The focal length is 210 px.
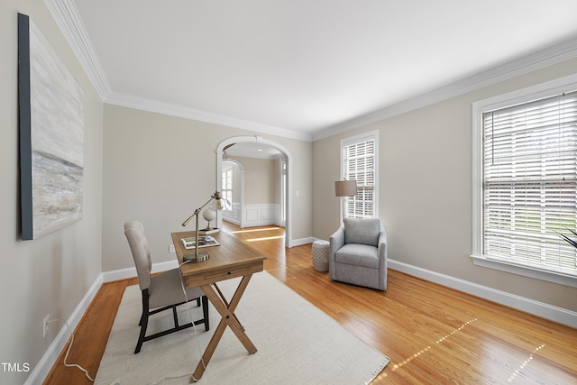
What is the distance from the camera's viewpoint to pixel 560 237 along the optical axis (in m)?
2.14

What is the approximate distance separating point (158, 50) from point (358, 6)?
193 cm

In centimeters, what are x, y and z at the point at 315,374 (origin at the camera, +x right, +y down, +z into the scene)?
(20, 130, 153)

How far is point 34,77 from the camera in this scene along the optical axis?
130 centimetres

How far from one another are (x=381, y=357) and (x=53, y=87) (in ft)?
10.4

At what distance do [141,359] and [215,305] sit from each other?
821 mm

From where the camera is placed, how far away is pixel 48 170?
147cm

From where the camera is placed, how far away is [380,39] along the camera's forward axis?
201 cm

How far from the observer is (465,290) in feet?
8.99

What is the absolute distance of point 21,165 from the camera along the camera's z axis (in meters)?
1.23

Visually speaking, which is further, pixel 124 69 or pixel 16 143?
pixel 124 69

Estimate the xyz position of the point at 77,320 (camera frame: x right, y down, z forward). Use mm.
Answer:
(-2069, 1258, 2107)

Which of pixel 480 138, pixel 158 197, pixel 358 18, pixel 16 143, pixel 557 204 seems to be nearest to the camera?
pixel 16 143

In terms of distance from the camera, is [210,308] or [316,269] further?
[316,269]

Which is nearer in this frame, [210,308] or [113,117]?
[210,308]

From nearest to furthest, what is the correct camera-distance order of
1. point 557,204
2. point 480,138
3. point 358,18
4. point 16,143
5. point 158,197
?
point 16,143, point 358,18, point 557,204, point 480,138, point 158,197

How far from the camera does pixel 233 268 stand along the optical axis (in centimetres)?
157

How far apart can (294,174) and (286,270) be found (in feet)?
7.47

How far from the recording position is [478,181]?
8.64ft

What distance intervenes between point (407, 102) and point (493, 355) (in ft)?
10.3

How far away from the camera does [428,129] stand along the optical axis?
3121 millimetres

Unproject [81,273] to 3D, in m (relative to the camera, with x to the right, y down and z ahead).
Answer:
(-2.20, 0.86, 2.29)

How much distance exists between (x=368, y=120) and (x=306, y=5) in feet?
8.74
